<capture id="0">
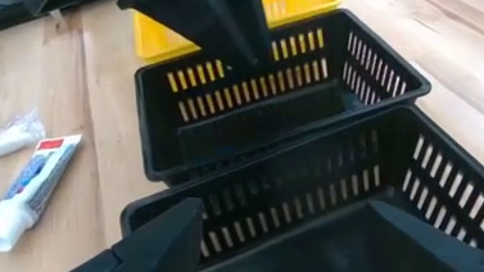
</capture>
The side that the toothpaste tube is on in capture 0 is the left.
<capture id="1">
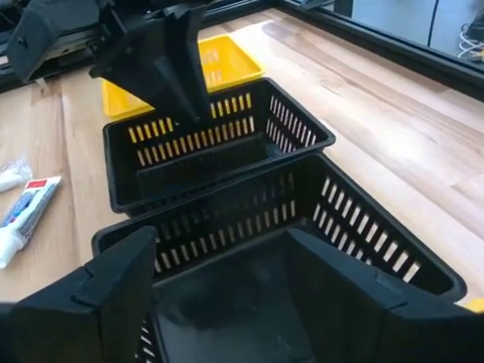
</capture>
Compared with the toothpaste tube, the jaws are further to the right in the image.
